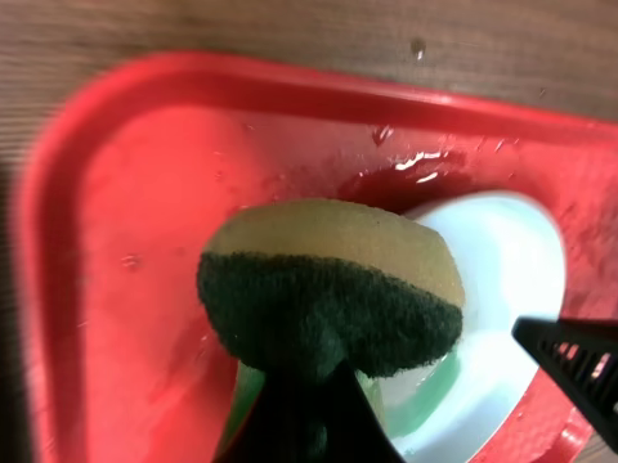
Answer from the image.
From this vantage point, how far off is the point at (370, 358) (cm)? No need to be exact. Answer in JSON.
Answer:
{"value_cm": 9}
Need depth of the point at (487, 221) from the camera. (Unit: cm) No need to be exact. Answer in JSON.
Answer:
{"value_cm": 21}
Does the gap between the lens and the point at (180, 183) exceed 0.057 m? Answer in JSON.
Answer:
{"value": true}
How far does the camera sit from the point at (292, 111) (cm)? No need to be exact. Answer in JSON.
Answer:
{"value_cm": 14}
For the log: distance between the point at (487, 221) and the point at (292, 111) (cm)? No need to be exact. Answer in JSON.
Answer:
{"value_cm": 12}
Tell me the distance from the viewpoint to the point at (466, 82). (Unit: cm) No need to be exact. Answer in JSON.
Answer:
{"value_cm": 18}
